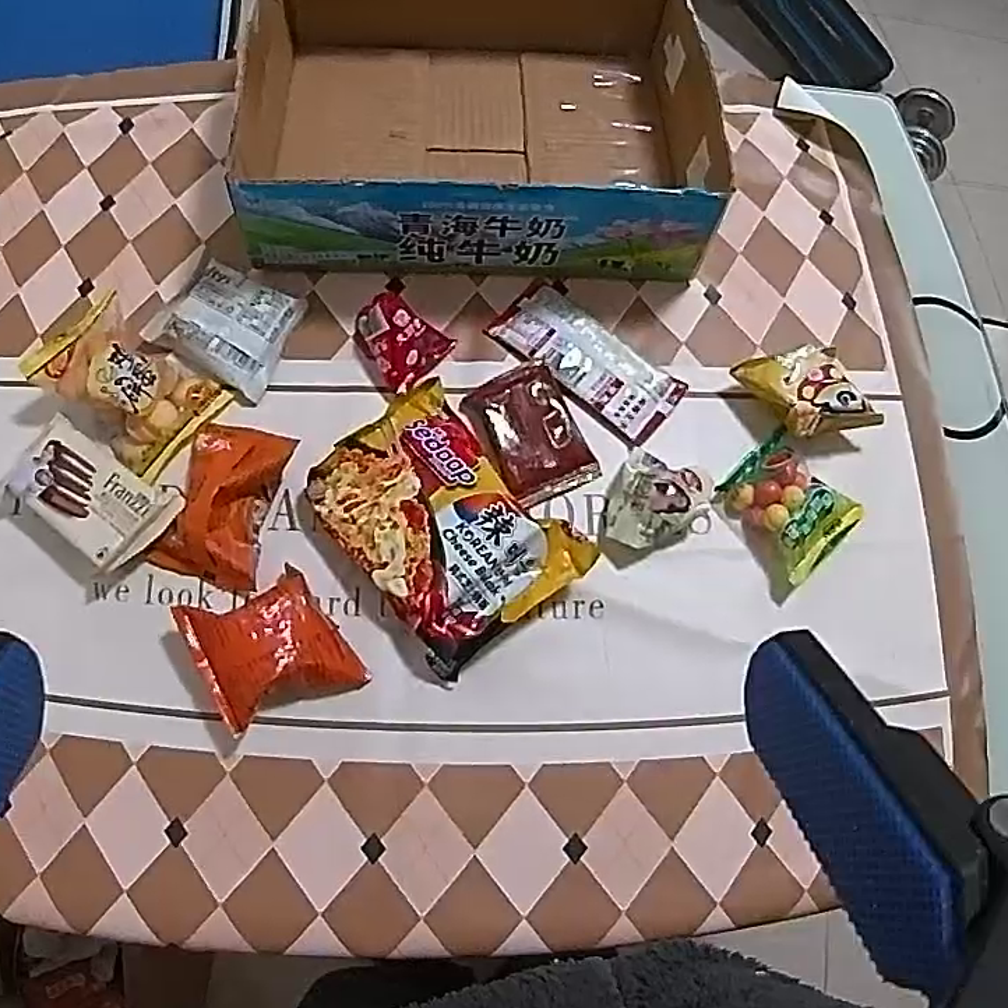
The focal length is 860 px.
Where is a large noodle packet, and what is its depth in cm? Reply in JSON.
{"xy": [411, 497], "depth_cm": 50.0}
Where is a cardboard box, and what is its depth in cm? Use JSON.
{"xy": [434, 106], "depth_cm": 67.8}
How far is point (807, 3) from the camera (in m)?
1.603
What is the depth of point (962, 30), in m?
1.794
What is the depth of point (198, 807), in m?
0.448
